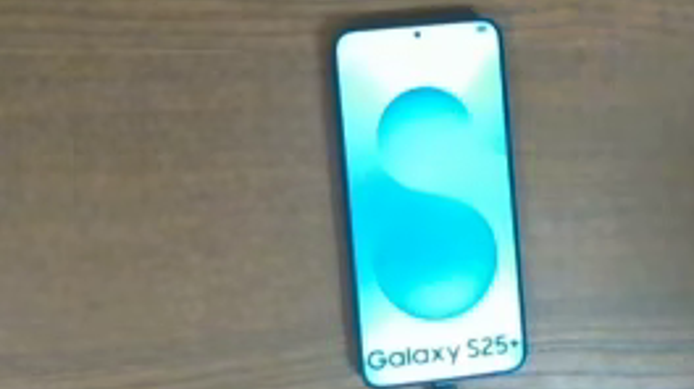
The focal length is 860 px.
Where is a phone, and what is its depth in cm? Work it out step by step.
Location: (421, 69)
Edges: (415, 24), (444, 380)
Apparent size = √((444 - 415)² + (380 - 24)²) = 357 px
Physical size ≈ 15.8 cm
Depth = focal length × physical size / apparent size = 860 × 15.8 / 357 = 38.1 cm
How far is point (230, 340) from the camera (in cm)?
37.6
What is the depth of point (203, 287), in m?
0.374
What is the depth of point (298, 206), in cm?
37.9
